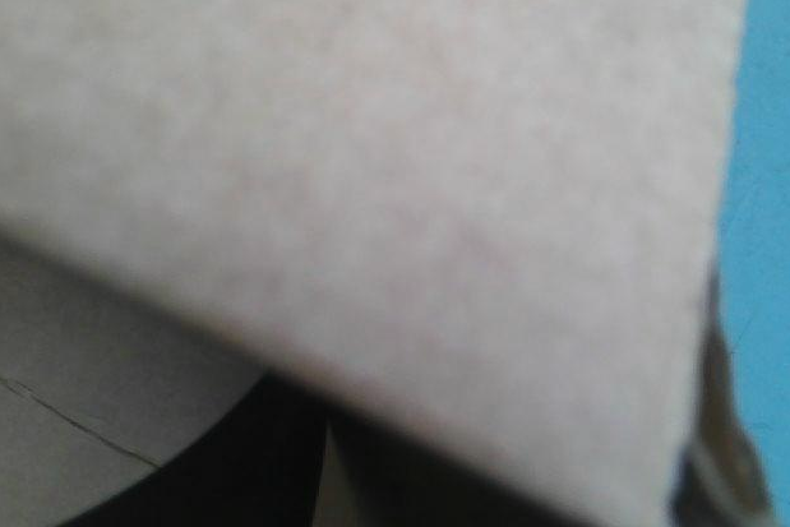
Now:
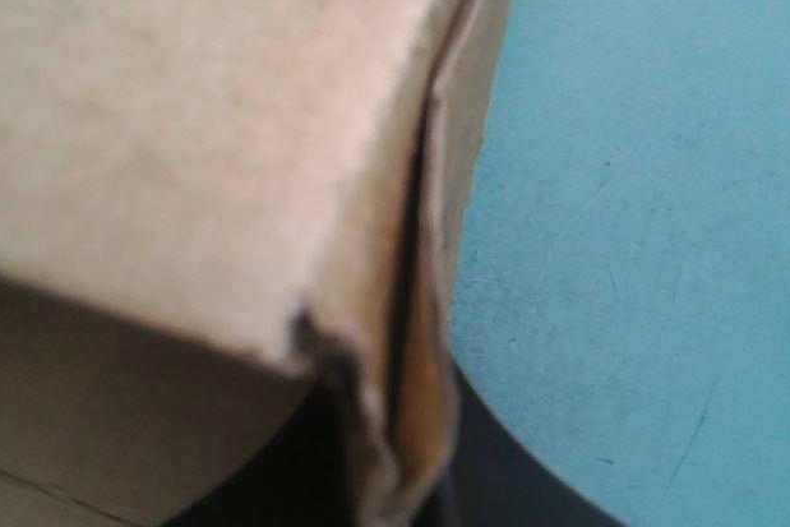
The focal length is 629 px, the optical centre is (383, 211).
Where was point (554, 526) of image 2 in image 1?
on the gripper
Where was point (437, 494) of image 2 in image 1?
on the gripper
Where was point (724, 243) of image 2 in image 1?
[786, 184]
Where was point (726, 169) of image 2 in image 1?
out of view
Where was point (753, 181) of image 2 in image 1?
out of view
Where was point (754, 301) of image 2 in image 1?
out of view
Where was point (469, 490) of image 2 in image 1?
on the gripper
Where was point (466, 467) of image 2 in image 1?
on the gripper
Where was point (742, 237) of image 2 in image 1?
out of view
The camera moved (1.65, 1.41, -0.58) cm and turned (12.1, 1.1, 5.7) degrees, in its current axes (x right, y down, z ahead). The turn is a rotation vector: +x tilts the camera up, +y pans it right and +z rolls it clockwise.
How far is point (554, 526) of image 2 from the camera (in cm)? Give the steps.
Same point in image 1: it moves with the camera, so can't triangulate
Estimated depth ≈ 6.3 cm
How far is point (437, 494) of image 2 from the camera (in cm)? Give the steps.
Same point in image 1: it moves with the camera, so can't triangulate
Estimated depth ≈ 7.3 cm
